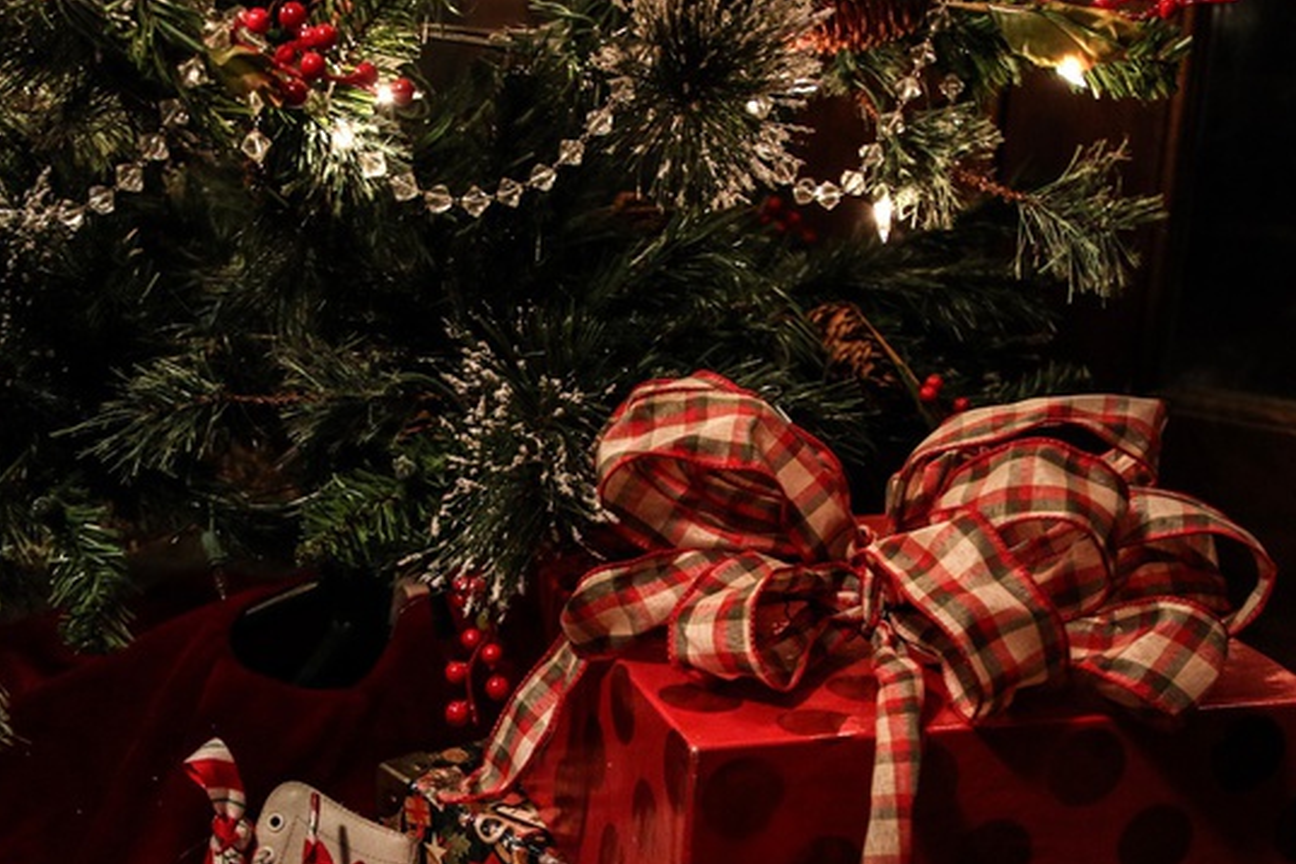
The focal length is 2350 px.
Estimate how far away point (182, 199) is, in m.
1.282
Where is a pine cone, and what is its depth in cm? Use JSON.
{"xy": [872, 6], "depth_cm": 114.9}
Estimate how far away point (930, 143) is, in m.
1.160
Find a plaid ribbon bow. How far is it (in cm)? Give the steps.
Pixel: (915, 590)
Opposite edges: (517, 691), (1270, 561)
Size in the image = √((1270 − 517)² + (691 − 561)²) = 764 px
Physical size ≈ 32.1 cm
Distance = focal length × physical size / size in the image = 2350 × 32.1 / 764 = 98.7 cm
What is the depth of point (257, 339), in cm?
117.2
